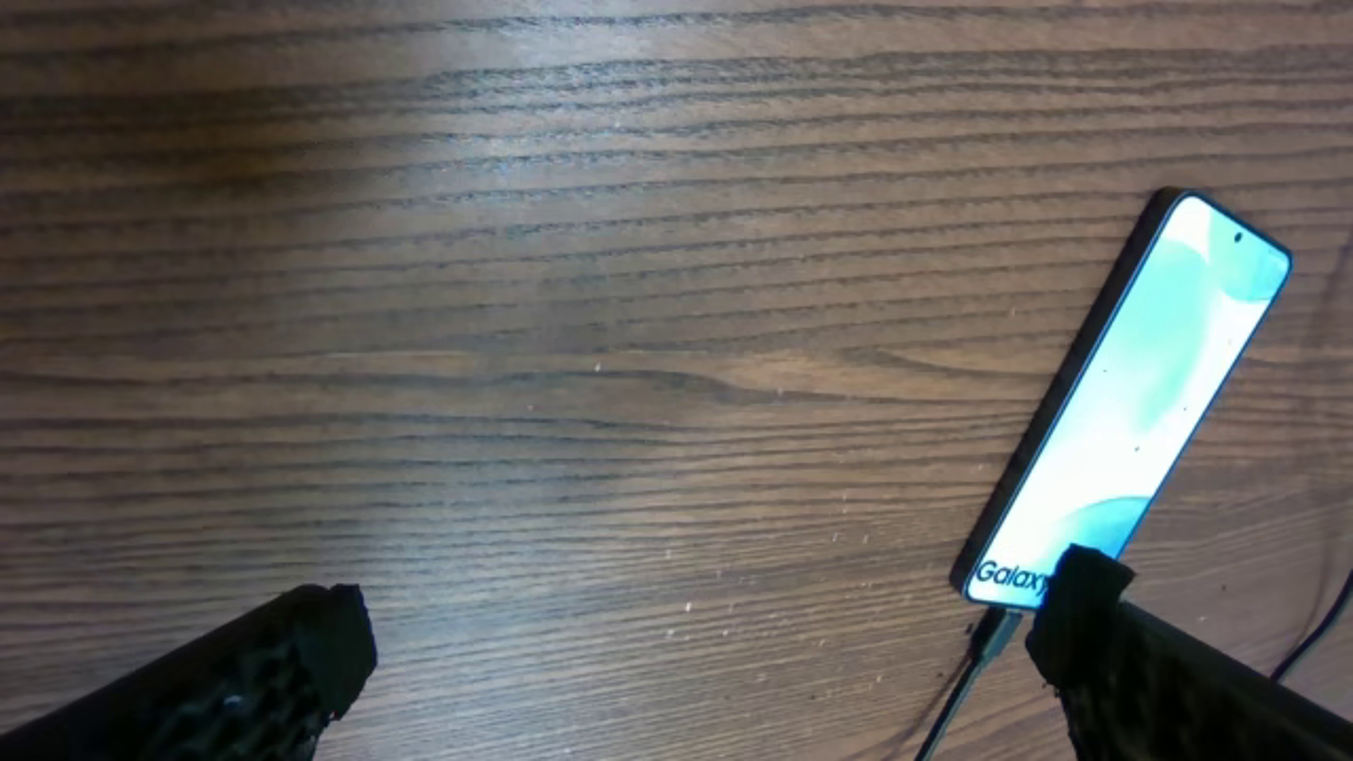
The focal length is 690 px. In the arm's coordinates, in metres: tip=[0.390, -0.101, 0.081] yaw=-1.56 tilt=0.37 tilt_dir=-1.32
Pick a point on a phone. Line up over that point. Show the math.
Phone: pixel (1199, 271)
Going straight down, the gripper lands at: (551, 395)
Offset right in the picture ≈ 0.217 m
Offset up in the picture ≈ 0.020 m
Picture right, in the arm's axes = (cos(yaw), sin(yaw)) = (cos(-1.56), sin(-1.56)) = (0.011, -1.000)
Picture up, in the arm's axes = (-sin(yaw), cos(yaw)) = (1.000, 0.011)
Move = offset right × picture right + offset up × picture up = 0.217 × (0.011, -1.000) + 0.020 × (1.000, 0.011) = (0.022, -0.217) m
Target = tip + move = (0.390, -0.101) + (0.022, -0.217) = (0.412, -0.318) m
Length of the move = √(0.022² + (-0.217)²) = 0.218 m
Lined up to begin with (within 0.02 m)? 0.218 ≥ 0.02, so no
